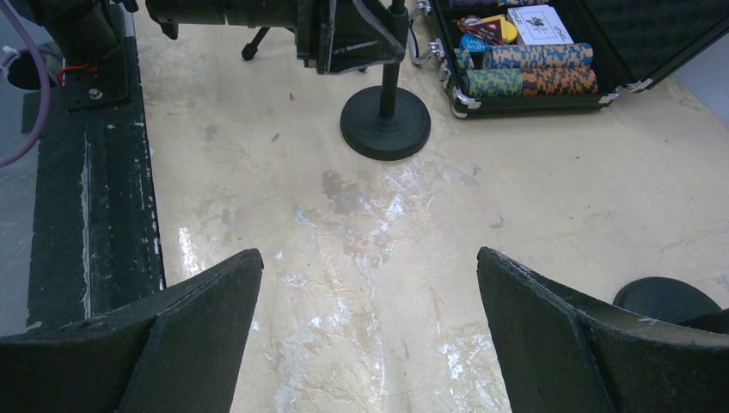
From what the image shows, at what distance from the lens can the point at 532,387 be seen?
0.099 meters

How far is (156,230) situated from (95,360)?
1.183 feet

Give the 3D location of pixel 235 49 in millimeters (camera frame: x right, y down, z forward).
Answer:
(-188, -225, 515)

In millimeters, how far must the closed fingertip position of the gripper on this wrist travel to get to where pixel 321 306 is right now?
213

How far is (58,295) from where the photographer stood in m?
0.333

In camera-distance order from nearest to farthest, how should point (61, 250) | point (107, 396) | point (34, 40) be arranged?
point (107, 396) < point (61, 250) < point (34, 40)

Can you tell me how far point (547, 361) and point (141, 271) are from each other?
1.218 ft

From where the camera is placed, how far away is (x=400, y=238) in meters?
0.385

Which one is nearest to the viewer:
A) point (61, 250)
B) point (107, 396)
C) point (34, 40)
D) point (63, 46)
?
point (107, 396)

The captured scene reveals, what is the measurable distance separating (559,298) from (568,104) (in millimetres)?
443

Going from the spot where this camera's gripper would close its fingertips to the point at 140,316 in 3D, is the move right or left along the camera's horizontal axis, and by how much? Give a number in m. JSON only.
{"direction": "left", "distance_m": 0.048}

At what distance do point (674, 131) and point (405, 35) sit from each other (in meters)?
0.388

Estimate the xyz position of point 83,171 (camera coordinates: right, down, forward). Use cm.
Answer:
(-31.1, -4.3, 39.9)

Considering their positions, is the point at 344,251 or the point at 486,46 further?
the point at 486,46

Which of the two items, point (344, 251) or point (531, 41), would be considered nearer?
point (344, 251)

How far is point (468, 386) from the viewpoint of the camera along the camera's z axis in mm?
319

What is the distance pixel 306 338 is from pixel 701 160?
1.681 feet

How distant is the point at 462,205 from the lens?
0.407m

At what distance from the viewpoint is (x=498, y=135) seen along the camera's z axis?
45.9 cm

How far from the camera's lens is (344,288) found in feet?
1.170

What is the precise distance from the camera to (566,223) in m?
0.402

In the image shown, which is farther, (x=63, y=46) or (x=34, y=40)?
(x=34, y=40)

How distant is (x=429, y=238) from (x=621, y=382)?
0.323 meters

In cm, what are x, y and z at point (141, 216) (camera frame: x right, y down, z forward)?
(-23.7, 0.5, 38.1)

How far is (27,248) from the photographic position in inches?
13.92

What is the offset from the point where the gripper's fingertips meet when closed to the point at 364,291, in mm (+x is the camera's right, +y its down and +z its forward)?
(-4, 50, 208)

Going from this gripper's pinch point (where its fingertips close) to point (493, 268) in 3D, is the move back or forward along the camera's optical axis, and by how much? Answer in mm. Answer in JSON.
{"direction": "back", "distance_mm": 18}
